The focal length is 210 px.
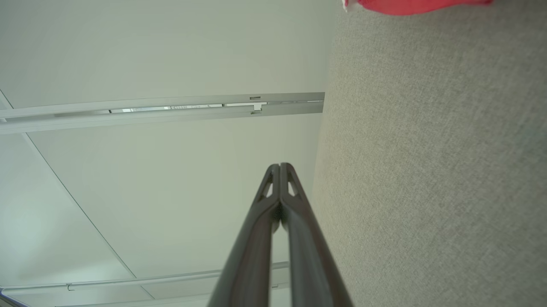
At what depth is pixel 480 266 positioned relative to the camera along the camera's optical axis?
0.117 m

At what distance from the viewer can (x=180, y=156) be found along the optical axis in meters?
0.650

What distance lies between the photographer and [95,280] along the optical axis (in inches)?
37.01

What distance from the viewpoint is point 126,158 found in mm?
630

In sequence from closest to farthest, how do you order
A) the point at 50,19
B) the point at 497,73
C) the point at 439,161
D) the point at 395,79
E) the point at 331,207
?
the point at 497,73
the point at 439,161
the point at 395,79
the point at 331,207
the point at 50,19

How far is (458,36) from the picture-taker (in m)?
0.123

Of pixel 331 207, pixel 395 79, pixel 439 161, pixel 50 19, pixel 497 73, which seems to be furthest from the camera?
pixel 50 19

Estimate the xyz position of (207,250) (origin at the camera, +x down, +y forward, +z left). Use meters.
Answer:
(0.410, 0.873, 0.271)

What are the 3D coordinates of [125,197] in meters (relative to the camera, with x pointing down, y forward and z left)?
(0.151, 0.696, 0.491)

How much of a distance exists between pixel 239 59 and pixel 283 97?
162 mm

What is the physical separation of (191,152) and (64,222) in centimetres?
58.9

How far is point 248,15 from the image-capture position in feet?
1.668

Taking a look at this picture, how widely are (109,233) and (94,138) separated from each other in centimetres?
39.6

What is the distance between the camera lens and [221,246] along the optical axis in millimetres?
876

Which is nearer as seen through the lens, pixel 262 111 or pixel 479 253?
pixel 479 253

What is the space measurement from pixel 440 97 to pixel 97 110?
2.440 feet

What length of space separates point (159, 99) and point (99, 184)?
1.179 ft

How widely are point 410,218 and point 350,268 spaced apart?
15.2 cm

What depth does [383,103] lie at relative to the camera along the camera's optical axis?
199 mm

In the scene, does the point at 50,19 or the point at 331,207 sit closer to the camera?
the point at 331,207

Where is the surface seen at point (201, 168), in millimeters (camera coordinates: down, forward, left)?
(51, 681, 228)

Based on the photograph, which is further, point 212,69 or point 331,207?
point 212,69

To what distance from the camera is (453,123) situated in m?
0.130
